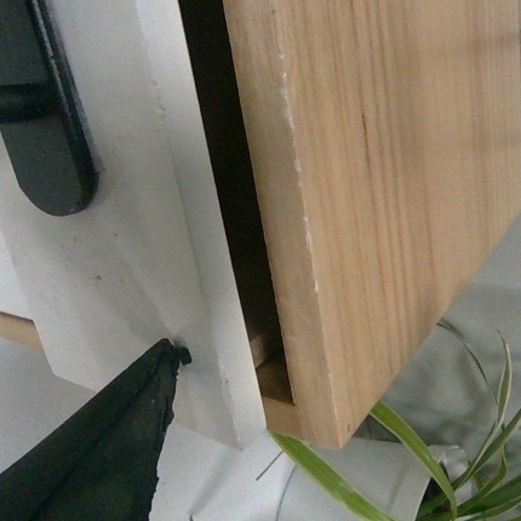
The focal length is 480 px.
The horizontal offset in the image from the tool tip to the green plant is 15.7 centimeters right.
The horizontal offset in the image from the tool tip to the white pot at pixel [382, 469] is 4.8 centimeters right.
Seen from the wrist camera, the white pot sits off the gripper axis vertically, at 31.1 centimeters down.
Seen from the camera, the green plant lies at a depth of 43.0 centimeters.
